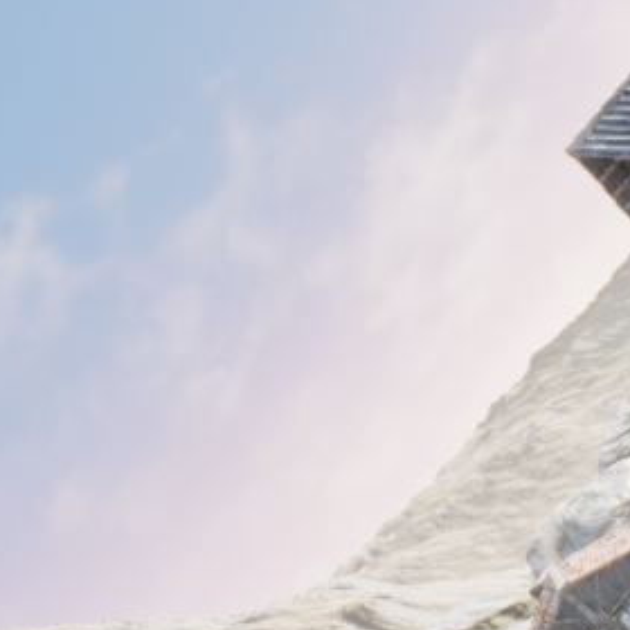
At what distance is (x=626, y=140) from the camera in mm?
12880

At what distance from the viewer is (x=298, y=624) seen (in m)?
70.6

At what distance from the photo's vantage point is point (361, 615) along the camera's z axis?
65.7m

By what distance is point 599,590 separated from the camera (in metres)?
21.7

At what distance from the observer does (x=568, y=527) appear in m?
44.2

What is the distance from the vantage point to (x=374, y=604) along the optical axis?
6660 cm

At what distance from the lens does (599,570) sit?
861 inches

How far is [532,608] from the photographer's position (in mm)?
37930
